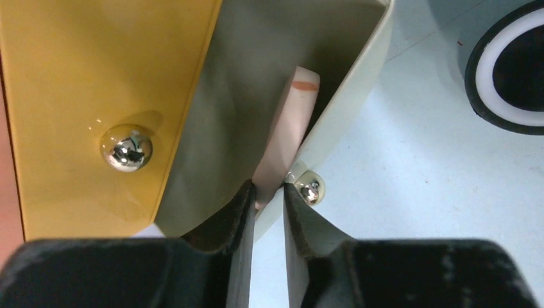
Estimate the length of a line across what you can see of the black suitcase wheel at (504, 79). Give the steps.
Physical size ≈ 4.6 cm
Endpoints: (504, 17), (504, 128)
Size in the image = 128 − 17 = 111 px
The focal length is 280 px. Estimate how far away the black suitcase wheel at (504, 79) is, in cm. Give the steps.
Depth = focal length × physical size / size in the image = 280 × 4.6 / 111 = 11.6 cm
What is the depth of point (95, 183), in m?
0.142
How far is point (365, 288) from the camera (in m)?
0.031
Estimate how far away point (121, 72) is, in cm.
11.3
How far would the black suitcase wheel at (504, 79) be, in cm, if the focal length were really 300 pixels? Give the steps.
Depth = focal length × physical size / size in the image = 300 × 4.6 / 111 = 12.4 cm
